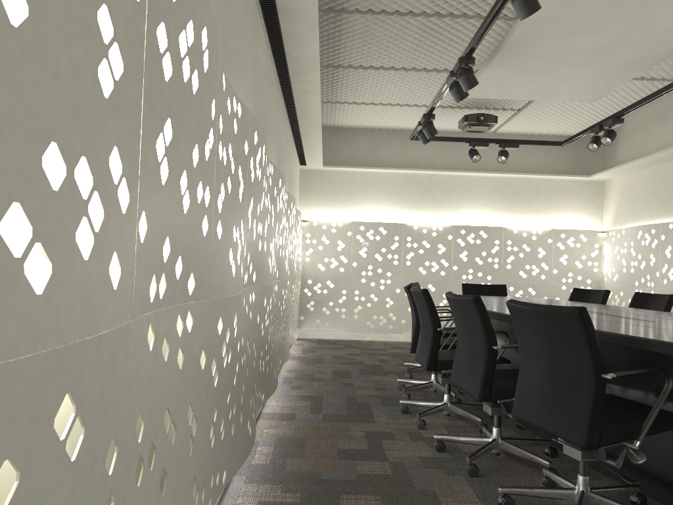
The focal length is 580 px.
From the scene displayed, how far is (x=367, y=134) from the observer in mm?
7050

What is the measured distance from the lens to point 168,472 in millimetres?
1144

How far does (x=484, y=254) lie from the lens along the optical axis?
7036 millimetres

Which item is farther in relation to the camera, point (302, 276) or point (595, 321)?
point (302, 276)

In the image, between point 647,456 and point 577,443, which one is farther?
point 647,456

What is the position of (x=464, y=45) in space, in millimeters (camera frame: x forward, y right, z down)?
(4228, 932, -1499)

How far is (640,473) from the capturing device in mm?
2312

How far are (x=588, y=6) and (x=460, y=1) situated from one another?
3.08 feet

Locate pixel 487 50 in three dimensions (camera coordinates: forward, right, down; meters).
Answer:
(4.29, 1.11, -1.48)

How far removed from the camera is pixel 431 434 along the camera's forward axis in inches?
120

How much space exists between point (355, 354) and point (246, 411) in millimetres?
3599

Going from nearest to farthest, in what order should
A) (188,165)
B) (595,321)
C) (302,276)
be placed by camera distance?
(188,165) → (595,321) → (302,276)

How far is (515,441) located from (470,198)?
4.70 m

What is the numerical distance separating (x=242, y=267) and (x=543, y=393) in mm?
1136

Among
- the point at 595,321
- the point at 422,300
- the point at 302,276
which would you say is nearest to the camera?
the point at 595,321

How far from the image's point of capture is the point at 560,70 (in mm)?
3700

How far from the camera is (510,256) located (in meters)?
7.04

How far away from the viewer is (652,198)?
19.8 ft

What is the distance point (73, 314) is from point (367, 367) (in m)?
4.56

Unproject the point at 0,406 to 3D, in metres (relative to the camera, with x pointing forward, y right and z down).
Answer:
(0.50, -0.29, 0.13)

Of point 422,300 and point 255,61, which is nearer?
point 255,61

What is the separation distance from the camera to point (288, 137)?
4.88 metres

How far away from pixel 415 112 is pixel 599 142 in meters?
1.96
